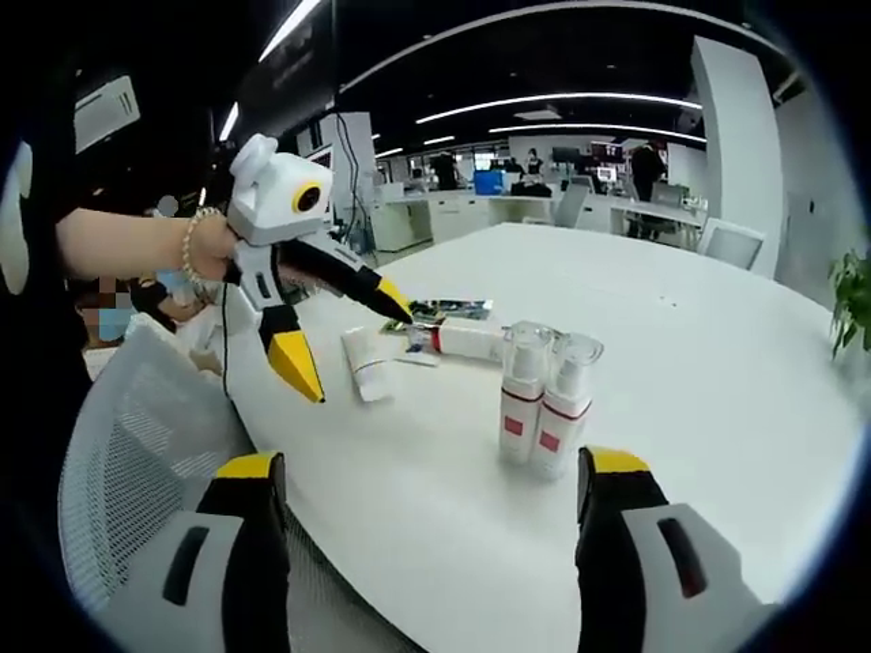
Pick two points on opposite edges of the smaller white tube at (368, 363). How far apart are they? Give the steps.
True span ≈ 4.4 cm
Edges: (352, 369), (387, 357)
Span in the image = sqrt((387 - 352)^2 + (369 - 357)^2) = 37 px
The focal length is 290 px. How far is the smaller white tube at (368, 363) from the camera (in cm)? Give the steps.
Depth = focal length * true span / span in the image = 290 * 4.4 / 37 = 34.5 cm
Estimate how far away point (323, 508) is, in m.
0.197
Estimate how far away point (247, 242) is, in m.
0.183
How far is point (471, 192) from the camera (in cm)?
312.1
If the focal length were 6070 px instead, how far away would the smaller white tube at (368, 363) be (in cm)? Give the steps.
Depth = focal length * true span / span in the image = 6070 * 4.4 / 37 = 721.8 cm
